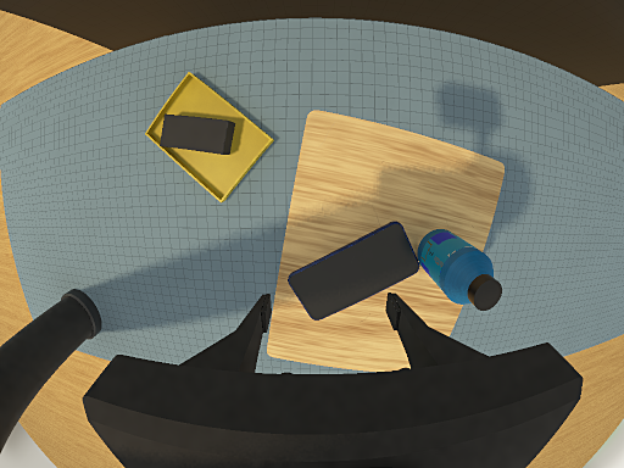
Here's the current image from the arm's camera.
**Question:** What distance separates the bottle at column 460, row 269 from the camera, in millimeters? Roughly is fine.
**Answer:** ~233 mm

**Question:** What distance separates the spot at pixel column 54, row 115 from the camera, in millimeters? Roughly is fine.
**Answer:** ~286 mm

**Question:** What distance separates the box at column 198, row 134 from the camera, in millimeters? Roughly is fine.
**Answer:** ~271 mm

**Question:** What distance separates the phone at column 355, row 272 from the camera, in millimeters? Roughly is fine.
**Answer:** ~326 mm

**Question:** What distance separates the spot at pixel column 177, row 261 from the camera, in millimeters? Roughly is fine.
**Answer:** ~340 mm

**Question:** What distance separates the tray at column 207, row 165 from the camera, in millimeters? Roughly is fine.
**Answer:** ~304 mm

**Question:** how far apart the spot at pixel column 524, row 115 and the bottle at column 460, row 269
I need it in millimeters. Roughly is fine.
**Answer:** ~238 mm

